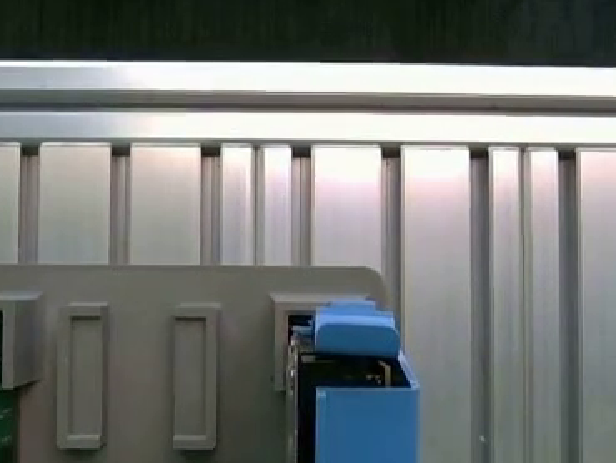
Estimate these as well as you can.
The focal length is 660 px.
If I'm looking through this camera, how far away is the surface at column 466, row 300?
29.2 cm
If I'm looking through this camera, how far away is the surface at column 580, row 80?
30.2 cm
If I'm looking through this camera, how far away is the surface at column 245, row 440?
27.2 cm
